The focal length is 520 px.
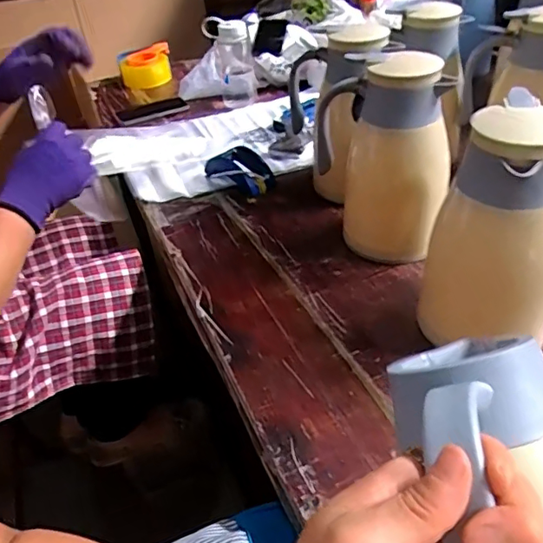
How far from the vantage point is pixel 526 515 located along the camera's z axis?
0.639 ft

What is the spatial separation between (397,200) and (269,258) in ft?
0.648

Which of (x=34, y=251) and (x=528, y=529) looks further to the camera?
(x=34, y=251)

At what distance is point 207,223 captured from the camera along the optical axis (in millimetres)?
896

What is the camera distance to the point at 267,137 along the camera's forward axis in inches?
43.45

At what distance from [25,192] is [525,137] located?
1.887ft

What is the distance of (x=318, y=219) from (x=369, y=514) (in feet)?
2.126

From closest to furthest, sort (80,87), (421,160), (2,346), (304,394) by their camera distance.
(304,394) → (421,160) → (2,346) → (80,87)

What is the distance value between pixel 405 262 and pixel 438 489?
54.4cm

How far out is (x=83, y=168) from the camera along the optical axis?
728 mm

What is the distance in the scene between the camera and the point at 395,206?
0.681m

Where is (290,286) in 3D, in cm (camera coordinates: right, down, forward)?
(2.5, 2.0, 70.1)

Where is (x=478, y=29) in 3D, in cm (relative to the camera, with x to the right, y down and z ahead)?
(33.0, -38.5, 83.2)

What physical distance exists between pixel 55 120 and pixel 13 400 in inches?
15.91

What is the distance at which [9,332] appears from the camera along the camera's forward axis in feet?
2.438

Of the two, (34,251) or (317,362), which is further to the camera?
(34,251)

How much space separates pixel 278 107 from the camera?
3.941ft

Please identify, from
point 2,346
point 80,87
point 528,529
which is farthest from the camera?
point 80,87

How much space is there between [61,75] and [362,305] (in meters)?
0.611

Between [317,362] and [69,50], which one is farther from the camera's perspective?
[69,50]

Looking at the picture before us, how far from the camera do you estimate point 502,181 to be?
1.555 ft

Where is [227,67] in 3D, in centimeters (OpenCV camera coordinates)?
(-10.6, -49.4, 126.3)

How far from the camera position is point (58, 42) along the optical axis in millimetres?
748
